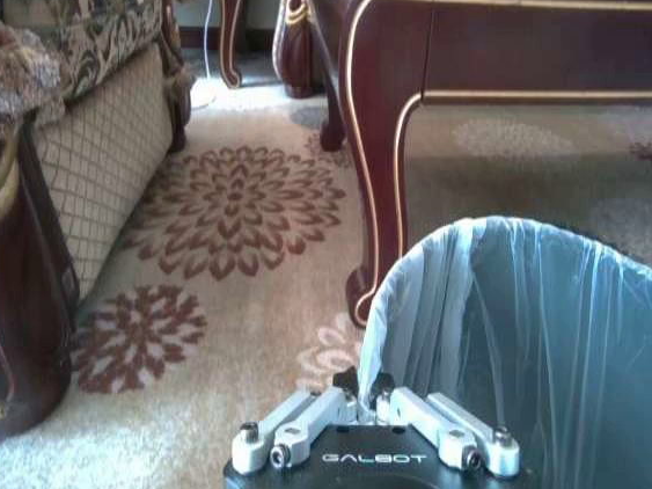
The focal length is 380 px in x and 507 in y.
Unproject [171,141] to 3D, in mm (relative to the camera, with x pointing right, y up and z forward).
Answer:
(-470, 236, 1176)

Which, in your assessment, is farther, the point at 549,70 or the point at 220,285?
the point at 220,285

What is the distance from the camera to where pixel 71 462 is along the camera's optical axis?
0.501 meters

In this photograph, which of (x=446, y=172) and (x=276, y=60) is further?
(x=276, y=60)

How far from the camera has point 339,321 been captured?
70.0 cm

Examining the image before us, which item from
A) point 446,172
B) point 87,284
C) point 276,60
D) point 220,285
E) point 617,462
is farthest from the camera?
point 276,60

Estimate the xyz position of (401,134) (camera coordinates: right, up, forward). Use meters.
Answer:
(0.112, 0.123, 0.558)

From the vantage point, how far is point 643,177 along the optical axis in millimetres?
1163

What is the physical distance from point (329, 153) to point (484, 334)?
1022mm

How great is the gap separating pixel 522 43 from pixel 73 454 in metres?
0.749

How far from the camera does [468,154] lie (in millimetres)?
1243

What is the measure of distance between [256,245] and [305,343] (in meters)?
0.281

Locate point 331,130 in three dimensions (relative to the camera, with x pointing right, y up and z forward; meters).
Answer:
(0.020, 0.283, 1.245)

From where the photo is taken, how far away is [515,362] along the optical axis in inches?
10.65

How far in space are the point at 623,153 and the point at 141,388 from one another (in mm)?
1575

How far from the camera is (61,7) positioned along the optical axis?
1.773ft

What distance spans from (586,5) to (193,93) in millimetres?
1535

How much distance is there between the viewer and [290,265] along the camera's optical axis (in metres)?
0.820

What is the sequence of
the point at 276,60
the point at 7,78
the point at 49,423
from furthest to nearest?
the point at 276,60 → the point at 49,423 → the point at 7,78

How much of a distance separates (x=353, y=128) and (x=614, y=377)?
39.6cm

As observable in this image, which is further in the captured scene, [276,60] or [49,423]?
[276,60]

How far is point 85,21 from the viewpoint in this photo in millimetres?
578

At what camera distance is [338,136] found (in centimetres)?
125.9
